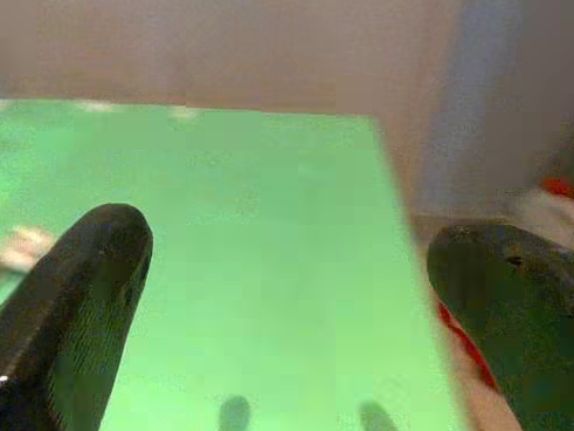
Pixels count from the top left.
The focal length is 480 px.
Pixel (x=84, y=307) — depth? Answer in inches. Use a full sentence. The z-distance from the camera to pixel (x=84, y=307) is 2.6 in.
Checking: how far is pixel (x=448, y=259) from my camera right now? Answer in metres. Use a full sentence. Pixel (x=448, y=259) sits 0.099 m from the camera.
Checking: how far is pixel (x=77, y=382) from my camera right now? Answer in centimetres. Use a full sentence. Measured from the camera, pixel (x=77, y=382) is 6.7 cm away.
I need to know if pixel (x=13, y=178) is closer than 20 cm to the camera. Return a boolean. false
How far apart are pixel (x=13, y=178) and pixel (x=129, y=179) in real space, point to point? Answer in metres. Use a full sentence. The segment joining pixel (x=13, y=178) and pixel (x=129, y=179) has a length of 0.116 m.
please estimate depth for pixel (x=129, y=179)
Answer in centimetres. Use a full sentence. Looking through the camera, pixel (x=129, y=179) is about 47.2 cm away.
